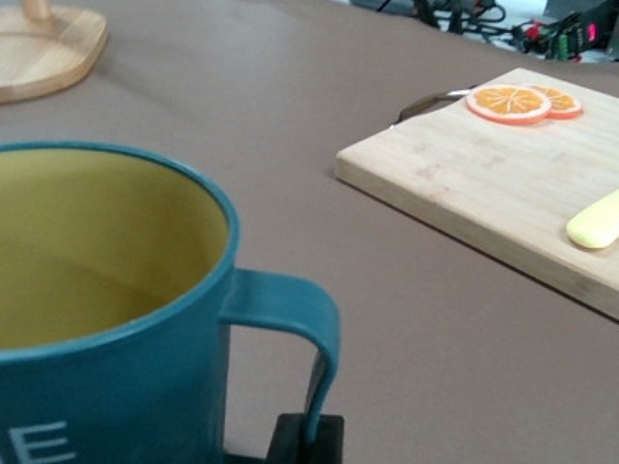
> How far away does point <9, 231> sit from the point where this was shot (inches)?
around 5.5 in
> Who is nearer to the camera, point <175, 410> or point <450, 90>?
point <175, 410>
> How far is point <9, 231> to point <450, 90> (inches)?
around 14.2 in
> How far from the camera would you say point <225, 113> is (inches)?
around 15.9 in
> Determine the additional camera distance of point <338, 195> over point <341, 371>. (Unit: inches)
around 4.2 in
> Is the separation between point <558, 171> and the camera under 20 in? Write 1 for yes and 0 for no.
1
